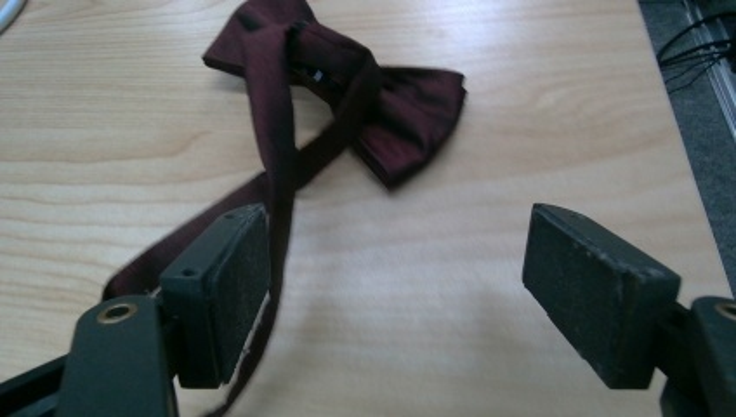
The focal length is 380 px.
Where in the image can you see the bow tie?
(382, 96)

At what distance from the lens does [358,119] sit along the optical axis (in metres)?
0.14

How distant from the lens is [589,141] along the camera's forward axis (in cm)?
14.8

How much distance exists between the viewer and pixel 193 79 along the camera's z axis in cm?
18.8

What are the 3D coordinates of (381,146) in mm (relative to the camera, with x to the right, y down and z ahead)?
(5, -24, 147)

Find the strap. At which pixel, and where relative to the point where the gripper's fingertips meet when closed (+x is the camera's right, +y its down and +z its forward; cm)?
[276,174], offset (-4.0, -1.8, 1.6)

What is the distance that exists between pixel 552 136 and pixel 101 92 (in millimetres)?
216

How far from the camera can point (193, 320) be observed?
2.60 inches

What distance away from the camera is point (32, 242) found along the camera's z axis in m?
0.16

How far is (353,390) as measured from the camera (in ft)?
0.39

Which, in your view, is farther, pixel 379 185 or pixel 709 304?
pixel 379 185

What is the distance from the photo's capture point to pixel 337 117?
13.7 centimetres

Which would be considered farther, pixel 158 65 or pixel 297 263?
pixel 158 65

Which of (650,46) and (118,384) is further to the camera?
(650,46)

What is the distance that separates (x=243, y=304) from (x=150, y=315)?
21 mm

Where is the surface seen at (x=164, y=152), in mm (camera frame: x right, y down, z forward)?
(-92, -25, 170)

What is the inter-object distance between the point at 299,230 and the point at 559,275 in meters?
0.09

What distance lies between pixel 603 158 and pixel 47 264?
0.22m

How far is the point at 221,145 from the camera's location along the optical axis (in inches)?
6.62
